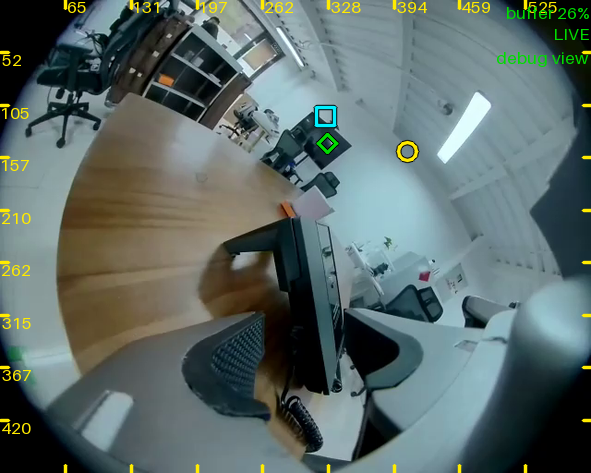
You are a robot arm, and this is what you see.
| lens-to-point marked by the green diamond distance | 2.0 m |
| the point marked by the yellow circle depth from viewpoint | 1.8 m |
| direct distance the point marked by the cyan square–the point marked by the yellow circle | 1.7 m |
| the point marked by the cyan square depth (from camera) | 2.3 m |
